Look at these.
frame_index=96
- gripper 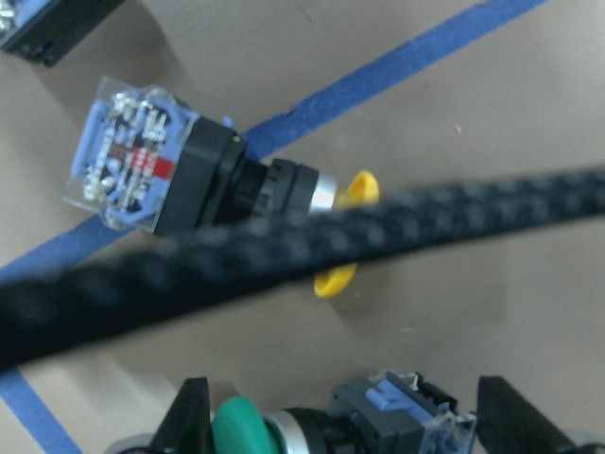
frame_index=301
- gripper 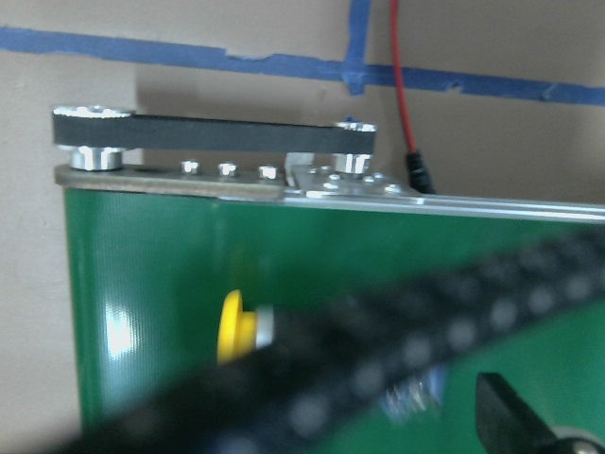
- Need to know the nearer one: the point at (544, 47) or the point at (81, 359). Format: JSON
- {"answer": "point at (81, 359)"}
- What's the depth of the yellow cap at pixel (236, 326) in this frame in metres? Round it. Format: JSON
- {"answer_m": 0.16}
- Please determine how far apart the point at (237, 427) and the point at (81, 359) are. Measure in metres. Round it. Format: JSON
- {"answer_m": 0.08}
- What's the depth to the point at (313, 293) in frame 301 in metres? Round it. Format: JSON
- {"answer_m": 0.17}
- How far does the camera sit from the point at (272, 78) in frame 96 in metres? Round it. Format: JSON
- {"answer_m": 0.14}
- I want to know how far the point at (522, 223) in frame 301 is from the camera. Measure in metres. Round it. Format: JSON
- {"answer_m": 0.17}
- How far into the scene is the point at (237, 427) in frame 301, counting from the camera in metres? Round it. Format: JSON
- {"answer_m": 0.13}
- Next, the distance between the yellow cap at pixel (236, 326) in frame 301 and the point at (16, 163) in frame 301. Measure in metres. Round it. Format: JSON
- {"answer_m": 0.15}
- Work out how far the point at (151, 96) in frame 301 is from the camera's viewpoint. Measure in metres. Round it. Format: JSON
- {"answer_m": 0.21}
